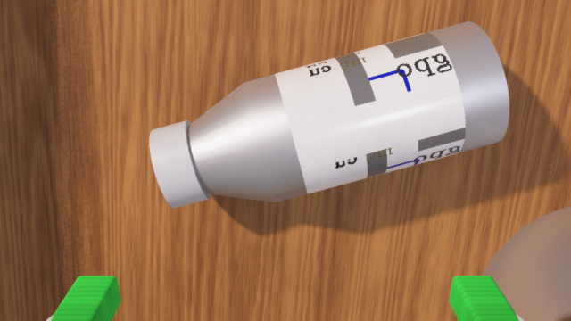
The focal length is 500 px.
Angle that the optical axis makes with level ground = 74 deg
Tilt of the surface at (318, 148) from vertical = 85 deg
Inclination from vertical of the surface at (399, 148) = 65 deg
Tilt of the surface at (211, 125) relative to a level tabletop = 55 deg
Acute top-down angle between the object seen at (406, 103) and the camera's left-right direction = 15 deg
